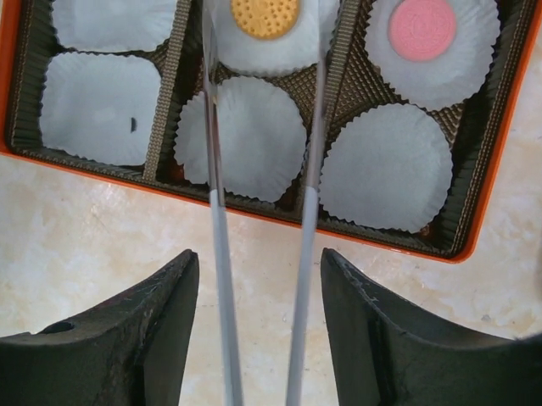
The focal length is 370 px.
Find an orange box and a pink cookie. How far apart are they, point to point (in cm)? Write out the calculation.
Orange box: pixel (8, 55), depth ≈ 23.6 cm
Pink cookie: pixel (423, 25), depth ≈ 25.4 cm
Offset in the image plane ≈ 27.9 cm
Depth offset = 25.4 - 23.6 = 1.8 cm
Total distance = √(offset in the image plane² + depth offset²) = √(27.9² + 1.8²) = 28.0 cm
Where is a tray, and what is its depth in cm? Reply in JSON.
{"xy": [472, 122], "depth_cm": 24.4}
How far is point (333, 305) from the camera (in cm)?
12.0
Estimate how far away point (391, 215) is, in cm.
26.8
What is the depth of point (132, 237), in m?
0.298
